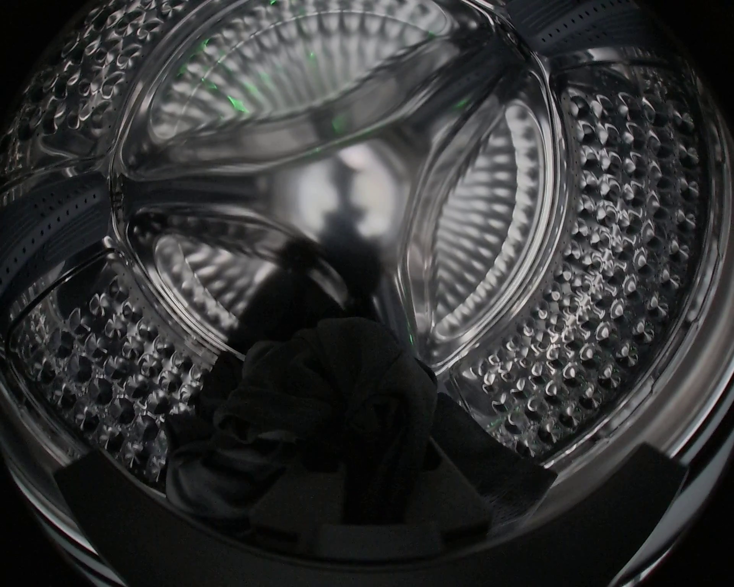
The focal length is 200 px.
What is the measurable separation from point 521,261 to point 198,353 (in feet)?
1.42

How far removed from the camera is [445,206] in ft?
0.51

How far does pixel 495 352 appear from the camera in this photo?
0.23m

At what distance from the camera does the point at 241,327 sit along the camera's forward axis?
21.7 cm

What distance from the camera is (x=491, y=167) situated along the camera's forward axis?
0.15 metres

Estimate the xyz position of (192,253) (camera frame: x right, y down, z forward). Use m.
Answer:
(-0.174, -0.040, 0.157)

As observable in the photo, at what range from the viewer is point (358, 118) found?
0.10 meters

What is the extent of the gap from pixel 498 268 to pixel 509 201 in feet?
0.28

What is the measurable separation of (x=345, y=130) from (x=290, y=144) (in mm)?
36

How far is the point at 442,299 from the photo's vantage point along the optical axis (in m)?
0.22

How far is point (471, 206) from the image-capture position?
0.17 meters

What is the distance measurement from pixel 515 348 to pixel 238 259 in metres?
0.33

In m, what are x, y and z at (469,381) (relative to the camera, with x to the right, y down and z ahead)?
(0.138, 0.119, 0.236)

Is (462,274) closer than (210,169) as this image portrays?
No

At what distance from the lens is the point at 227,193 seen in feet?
0.38

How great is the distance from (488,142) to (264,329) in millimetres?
294

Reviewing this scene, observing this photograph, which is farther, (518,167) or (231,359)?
(231,359)

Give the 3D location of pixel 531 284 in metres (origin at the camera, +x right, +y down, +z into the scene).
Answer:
(0.215, -0.011, 0.214)

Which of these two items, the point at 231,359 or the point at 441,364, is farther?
the point at 441,364

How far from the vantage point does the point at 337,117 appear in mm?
98

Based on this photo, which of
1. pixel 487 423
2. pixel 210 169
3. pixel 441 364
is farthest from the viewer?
pixel 441 364

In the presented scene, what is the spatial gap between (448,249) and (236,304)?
23.3 cm

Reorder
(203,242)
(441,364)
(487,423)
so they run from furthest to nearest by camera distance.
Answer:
(441,364)
(487,423)
(203,242)
